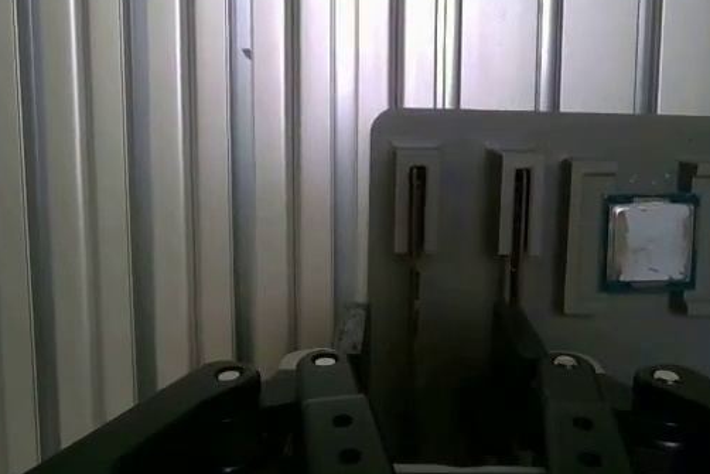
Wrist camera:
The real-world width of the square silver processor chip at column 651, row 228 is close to 32 mm.
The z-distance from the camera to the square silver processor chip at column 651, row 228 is 203 mm.
